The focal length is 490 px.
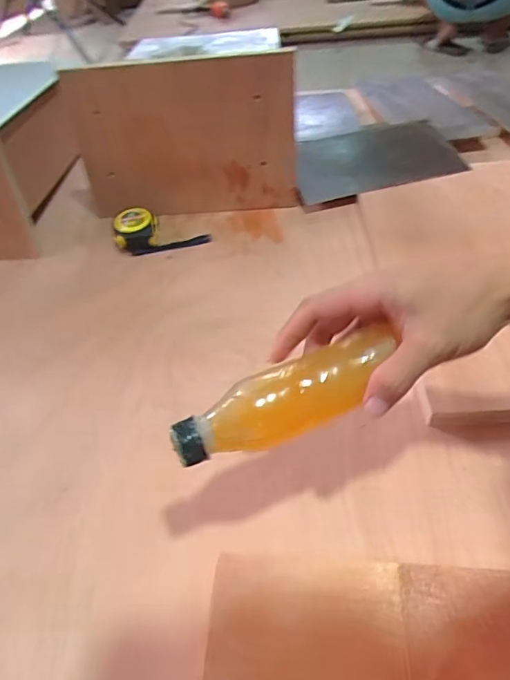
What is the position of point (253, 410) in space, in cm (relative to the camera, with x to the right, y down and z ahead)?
(-0.1, 4.6, 32.3)

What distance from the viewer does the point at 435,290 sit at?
31.3 cm

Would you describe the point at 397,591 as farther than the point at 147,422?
No

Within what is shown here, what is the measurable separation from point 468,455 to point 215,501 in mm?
241

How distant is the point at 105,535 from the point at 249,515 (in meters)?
0.13

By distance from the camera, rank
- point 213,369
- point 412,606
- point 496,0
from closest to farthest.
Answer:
point 412,606 < point 213,369 < point 496,0

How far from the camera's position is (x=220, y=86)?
0.66 meters

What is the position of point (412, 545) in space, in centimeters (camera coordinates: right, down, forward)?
(13.1, 17.0, 40.7)

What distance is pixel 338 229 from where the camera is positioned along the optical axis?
2.398 ft

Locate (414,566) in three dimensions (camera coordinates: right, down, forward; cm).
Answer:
(12.4, 17.5, 38.1)

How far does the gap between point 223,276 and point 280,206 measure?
7.10 inches

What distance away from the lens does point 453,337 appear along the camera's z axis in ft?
1.00

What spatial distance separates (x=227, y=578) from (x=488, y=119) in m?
0.93

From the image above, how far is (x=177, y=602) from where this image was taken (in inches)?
15.08

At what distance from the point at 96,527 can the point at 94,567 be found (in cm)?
3.7

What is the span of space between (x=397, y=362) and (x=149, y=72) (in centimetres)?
55.8

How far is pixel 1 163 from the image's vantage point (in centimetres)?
67.1

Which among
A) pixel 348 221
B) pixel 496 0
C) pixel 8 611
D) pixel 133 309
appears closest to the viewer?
pixel 8 611

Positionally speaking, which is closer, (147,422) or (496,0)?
(147,422)

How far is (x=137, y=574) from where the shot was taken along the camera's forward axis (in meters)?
0.41

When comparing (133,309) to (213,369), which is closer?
(213,369)

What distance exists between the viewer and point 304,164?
2.613ft

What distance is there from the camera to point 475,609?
357 millimetres
